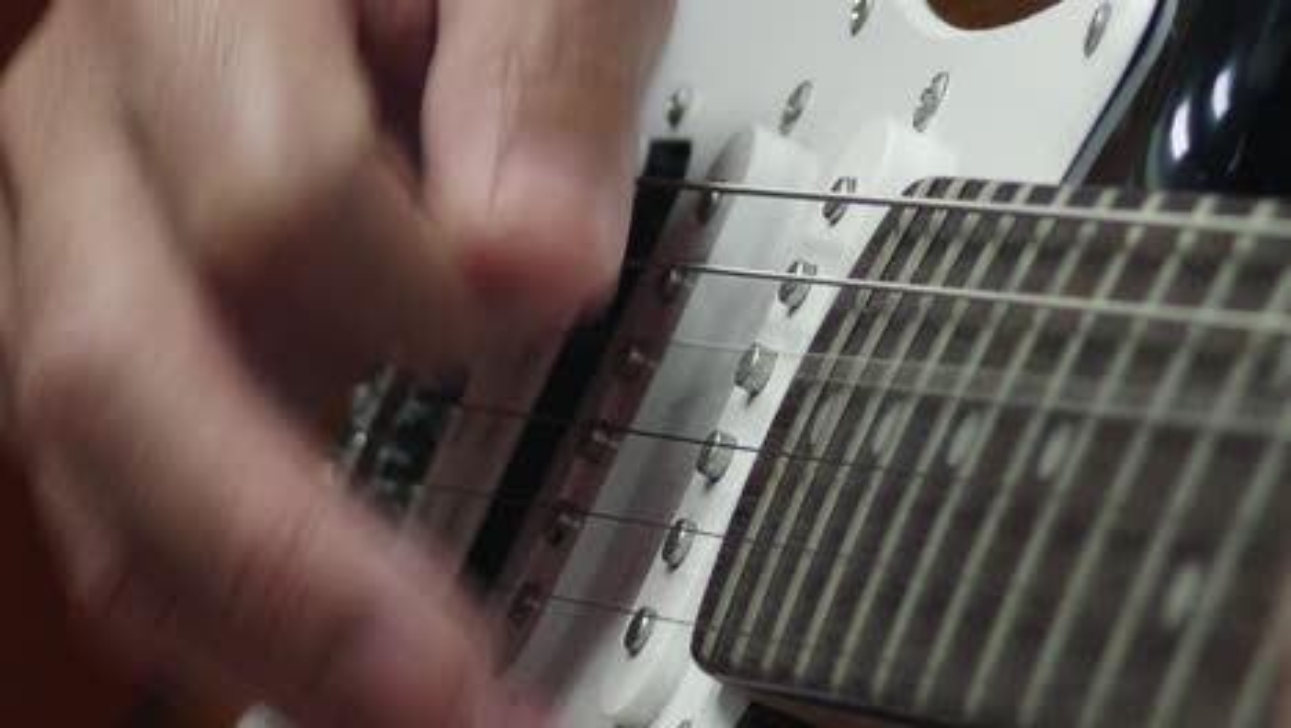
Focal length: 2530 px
how long the fret wire at (x=1060, y=486) in real life
(in centimetres) Leave out the unit. 5.4
If I'm looking through this camera, how far away is the fret wire at (x=1060, y=486), in centimetres? Leave out the unit. 25.0
